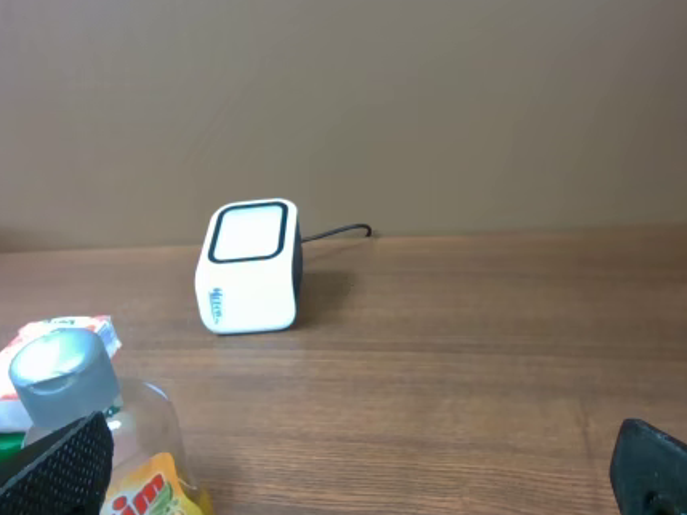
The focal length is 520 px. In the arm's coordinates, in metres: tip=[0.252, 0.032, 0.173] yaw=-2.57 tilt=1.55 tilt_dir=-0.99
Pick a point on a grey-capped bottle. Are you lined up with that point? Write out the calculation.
Grey-capped bottle: at (69, 384)
Going straight down, the gripper lands: below the picture
Error right in the picture ≈ -0.103 m
Error up in the picture ≈ 0.066 m
Picture right, in the arm's axes = (cos(yaw), sin(yaw)) = (cos(-2.57), sin(-2.57)) = (-0.841, -0.541)
Picture up, in the arm's axes = (-sin(yaw), cos(yaw)) = (0.541, -0.841)
Move = error right * picture right + error up * picture up = -0.103 * (-0.841, -0.541) + 0.066 * (0.541, -0.841) = (0.122, 0.000) m
New position = tip + move = (0.252, 0.032) + (0.122, 0.000) = (0.374, 0.032) m
Distance to move = sqrt(0.122^2 + 0.000^2) = 0.122 m
Lined up (within 0.02 m)? 0.122 >= 0.02, so no
